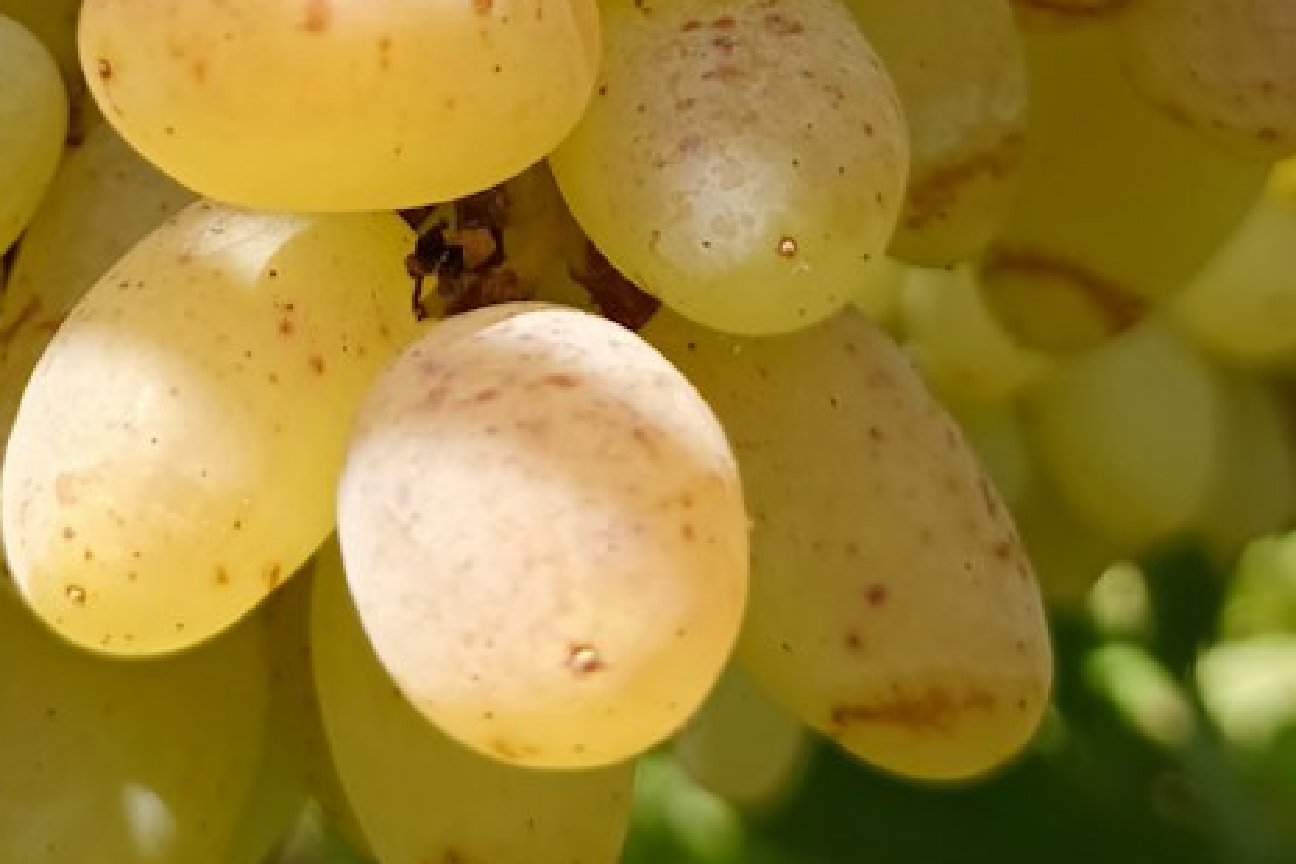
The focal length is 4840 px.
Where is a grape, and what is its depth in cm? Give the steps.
Position in the image: (341, 32)
Endpoints: (82, 29), (597, 40)
Size in pixels = sqrt((597 - 82)^2 + (40 - 29)^2) = 515 px
Real size: about 2.0 cm
Depth = focal length * real size / size in pixels = 4840 * 2.0 / 515 = 18.8 cm
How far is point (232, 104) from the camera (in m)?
0.189
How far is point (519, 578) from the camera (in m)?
0.180
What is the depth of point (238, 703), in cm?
22.5
